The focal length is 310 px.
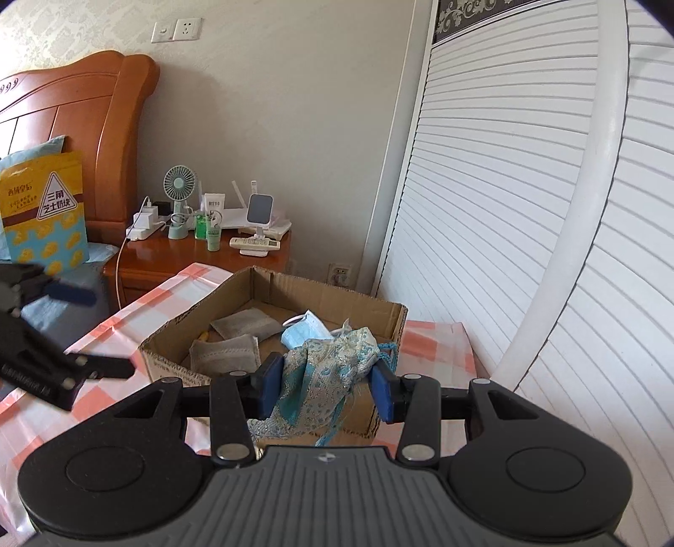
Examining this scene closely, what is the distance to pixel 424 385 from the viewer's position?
0.089 m

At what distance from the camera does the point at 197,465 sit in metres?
0.050

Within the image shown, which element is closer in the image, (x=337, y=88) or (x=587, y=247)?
(x=587, y=247)

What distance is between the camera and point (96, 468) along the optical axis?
0.134 feet

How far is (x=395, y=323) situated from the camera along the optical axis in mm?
464

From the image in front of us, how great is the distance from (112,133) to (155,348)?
77.8 cm

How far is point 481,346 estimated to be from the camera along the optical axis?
1.603 ft

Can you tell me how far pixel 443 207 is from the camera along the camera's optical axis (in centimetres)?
67.7

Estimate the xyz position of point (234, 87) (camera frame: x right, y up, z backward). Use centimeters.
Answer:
(-29.3, 64.1, -81.8)

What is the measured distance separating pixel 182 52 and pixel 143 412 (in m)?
1.118

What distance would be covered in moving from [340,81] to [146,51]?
0.679m

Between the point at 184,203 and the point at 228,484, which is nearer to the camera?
the point at 228,484

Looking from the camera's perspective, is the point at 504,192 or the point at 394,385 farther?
the point at 504,192

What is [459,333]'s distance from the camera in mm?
531

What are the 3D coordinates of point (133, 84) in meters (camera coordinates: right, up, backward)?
(-0.578, 0.613, -0.657)

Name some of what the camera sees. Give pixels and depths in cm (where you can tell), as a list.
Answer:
- small fan (179,189): 79.1 cm
- blue-and-silver brocade pouch (324,370): 12.7 cm
- wooden nightstand (202,256)

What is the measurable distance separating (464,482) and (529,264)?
43.9 cm

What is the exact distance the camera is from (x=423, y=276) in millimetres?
759
